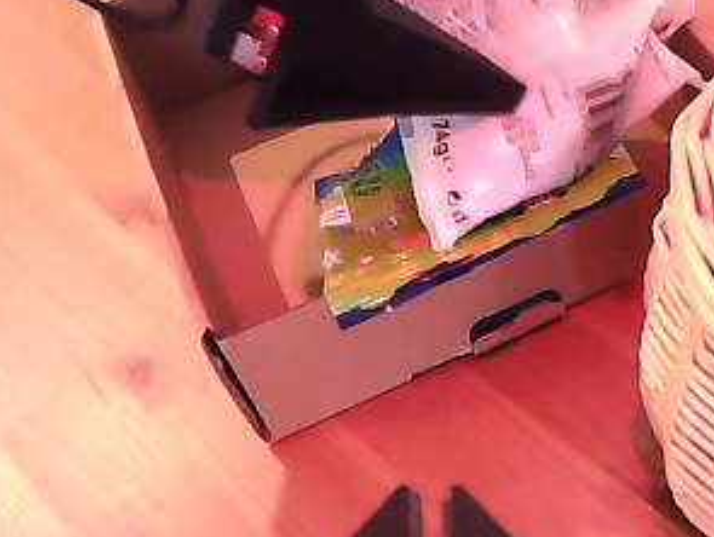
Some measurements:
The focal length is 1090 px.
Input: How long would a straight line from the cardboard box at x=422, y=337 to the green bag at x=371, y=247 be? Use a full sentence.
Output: As the crow flies, the cardboard box at x=422, y=337 to the green bag at x=371, y=247 is 0.03 meters.
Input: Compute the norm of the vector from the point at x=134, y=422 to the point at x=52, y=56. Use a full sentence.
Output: In the real scene, the point at x=134, y=422 and the point at x=52, y=56 are separated by 0.25 meters, point to point.
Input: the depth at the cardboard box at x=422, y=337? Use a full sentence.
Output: The camera sees the cardboard box at x=422, y=337 at a depth of 0.36 meters.
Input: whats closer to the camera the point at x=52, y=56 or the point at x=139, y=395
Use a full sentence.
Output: Depth-wise, of the point at x=52, y=56 and the point at x=139, y=395, the nearer is the point at x=139, y=395.
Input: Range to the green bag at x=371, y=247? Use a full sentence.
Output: The camera sees the green bag at x=371, y=247 at a depth of 0.36 meters.
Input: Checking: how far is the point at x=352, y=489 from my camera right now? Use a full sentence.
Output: In this image, the depth of the point at x=352, y=489 is roughly 0.36 meters.
